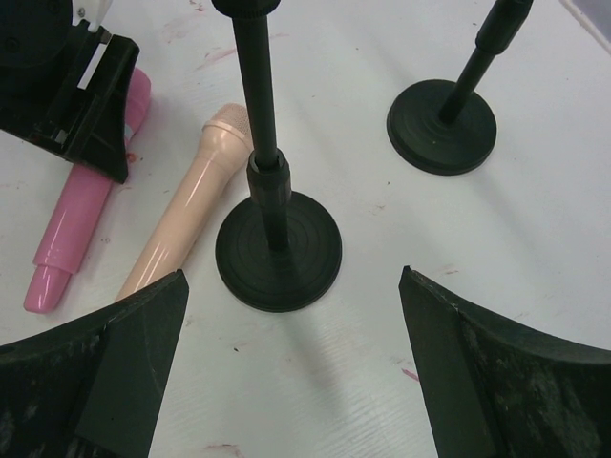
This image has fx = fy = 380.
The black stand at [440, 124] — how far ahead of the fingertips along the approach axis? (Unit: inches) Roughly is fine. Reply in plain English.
Only counting the approach direction, the black stand at [440, 124] is forward of the fingertip plane by 9 inches.

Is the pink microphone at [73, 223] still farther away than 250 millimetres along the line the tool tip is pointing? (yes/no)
No.

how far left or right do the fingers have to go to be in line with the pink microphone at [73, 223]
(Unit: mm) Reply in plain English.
The off-center distance of the pink microphone at [73, 223] from the gripper centerline is 185 millimetres left.

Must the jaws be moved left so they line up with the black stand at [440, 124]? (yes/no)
No.

